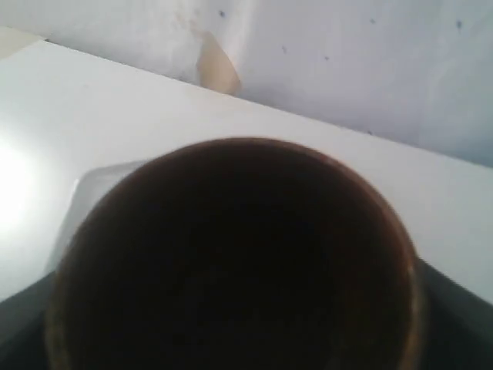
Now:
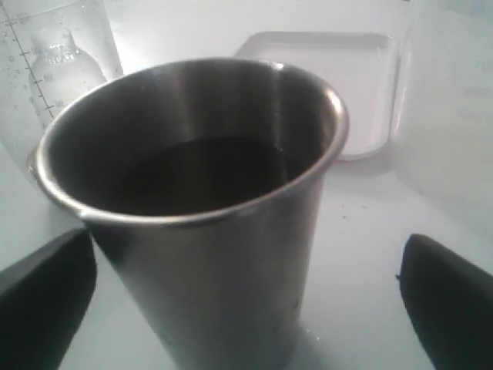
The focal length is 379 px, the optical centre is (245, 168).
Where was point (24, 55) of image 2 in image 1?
out of view
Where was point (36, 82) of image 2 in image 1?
out of view
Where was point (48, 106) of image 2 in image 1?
out of view
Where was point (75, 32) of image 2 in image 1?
out of view
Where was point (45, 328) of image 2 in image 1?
on the gripper
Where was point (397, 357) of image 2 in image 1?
out of view
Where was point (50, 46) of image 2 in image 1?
out of view
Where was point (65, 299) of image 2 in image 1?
on the gripper
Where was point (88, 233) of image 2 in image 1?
on the gripper
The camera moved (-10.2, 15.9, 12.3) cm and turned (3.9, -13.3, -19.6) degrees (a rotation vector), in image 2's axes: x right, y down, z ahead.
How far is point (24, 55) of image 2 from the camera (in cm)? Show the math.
Match in image 1: out of view, so can't triangulate
Depth by eye ≈ 20.3 cm
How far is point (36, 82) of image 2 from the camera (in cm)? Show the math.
Match in image 1: out of view, so can't triangulate
Depth by eye ≈ 21.4 cm
